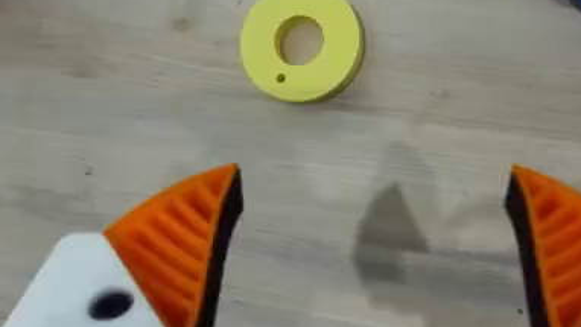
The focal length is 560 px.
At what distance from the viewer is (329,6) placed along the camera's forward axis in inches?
15.57

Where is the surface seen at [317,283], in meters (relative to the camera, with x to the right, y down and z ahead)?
(0.020, 0.085, 0.399)

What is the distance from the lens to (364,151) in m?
0.396

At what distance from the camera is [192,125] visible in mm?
437

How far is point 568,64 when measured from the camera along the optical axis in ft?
1.179

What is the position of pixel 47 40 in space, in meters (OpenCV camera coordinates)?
(-0.197, -0.102, 0.481)

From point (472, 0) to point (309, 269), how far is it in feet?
0.739

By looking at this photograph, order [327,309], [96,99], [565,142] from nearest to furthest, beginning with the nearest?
[565,142]
[327,309]
[96,99]

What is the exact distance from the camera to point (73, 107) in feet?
1.537

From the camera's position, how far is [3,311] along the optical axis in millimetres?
471

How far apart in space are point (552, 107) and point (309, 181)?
0.585 ft

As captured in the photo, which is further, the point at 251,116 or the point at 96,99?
the point at 96,99

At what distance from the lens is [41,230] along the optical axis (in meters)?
0.467

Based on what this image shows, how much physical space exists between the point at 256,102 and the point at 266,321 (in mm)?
160

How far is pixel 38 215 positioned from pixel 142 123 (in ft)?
0.365

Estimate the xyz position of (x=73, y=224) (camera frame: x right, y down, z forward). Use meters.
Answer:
(-0.167, 0.047, 0.460)

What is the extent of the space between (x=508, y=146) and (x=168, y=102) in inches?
10.14

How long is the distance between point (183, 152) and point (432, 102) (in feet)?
0.630

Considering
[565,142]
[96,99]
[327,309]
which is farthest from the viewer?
[96,99]

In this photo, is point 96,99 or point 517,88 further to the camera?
point 96,99

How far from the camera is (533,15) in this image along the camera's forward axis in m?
0.369

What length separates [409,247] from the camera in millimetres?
381

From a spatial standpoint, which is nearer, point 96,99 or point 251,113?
point 251,113
